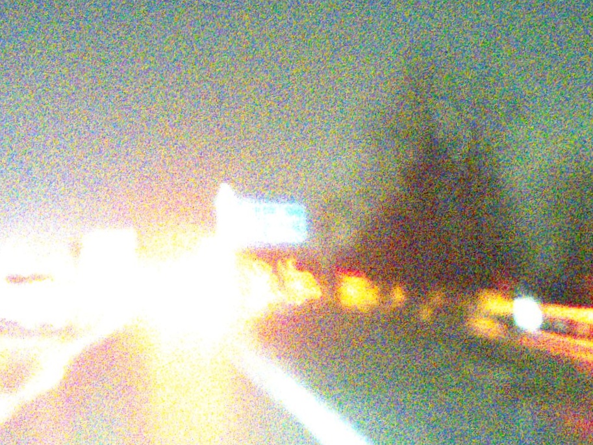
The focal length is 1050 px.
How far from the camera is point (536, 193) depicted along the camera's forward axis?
3169 cm

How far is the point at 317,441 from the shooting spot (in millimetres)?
10116

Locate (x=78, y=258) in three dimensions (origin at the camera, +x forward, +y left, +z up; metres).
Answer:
(57.32, 12.05, -1.86)

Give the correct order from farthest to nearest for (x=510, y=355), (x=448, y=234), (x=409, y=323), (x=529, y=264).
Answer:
(x=448, y=234) > (x=409, y=323) > (x=529, y=264) > (x=510, y=355)

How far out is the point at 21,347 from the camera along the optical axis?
2590 centimetres

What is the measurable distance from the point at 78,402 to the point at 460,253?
3423 cm

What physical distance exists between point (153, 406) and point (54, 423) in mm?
2208

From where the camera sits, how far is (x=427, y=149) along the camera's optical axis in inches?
1831

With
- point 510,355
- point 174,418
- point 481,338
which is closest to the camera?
point 174,418

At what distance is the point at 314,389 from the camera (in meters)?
14.8

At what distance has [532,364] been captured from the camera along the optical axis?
19.2 meters

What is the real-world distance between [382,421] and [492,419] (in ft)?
3.96

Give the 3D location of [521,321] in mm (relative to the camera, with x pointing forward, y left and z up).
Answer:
(19470, -4071, -1719)

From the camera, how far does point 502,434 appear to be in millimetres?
10944

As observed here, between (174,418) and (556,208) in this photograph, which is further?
(556,208)

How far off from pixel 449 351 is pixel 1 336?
11058 millimetres

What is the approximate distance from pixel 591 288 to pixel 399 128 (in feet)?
57.3

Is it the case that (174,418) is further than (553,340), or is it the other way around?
(553,340)

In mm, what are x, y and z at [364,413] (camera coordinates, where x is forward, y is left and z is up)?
(12416, -797, -2149)

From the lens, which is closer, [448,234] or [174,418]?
[174,418]

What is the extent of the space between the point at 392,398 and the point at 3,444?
21.2ft

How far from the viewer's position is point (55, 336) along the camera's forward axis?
85.7ft

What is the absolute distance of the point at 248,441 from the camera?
9.94 meters
